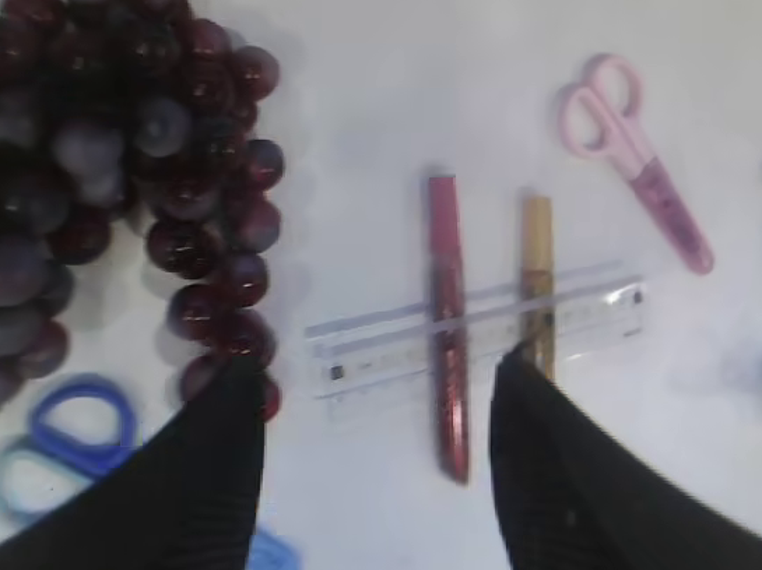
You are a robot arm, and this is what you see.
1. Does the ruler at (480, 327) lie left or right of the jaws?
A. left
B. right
B.
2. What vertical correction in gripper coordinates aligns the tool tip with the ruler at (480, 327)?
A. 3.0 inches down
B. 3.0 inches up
A.
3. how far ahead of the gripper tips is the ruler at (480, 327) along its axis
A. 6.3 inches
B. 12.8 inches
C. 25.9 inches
A.
